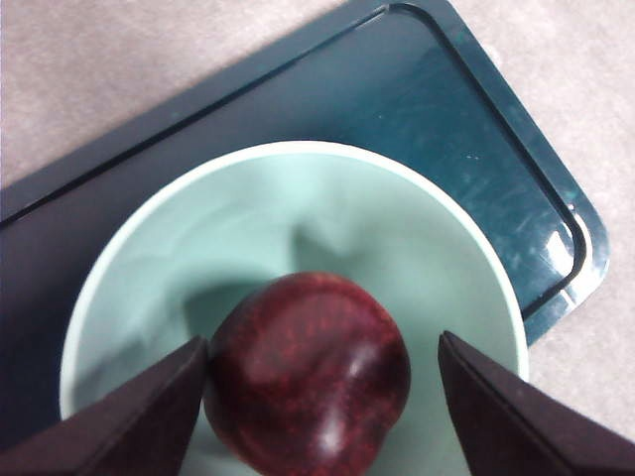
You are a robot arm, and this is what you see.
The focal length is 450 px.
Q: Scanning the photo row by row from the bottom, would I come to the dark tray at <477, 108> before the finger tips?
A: No
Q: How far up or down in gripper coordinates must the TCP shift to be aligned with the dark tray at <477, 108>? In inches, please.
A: 2.1 up
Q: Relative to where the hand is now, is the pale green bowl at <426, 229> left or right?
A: right
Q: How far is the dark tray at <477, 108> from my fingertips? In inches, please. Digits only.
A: 5.5
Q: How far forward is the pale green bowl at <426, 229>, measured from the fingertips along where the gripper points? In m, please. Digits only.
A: 0.031
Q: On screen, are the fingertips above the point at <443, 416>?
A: Yes
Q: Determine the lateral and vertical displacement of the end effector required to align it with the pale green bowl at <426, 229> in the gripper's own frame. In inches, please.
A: 1.2 right / 0.9 up
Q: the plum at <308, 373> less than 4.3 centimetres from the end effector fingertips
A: Yes
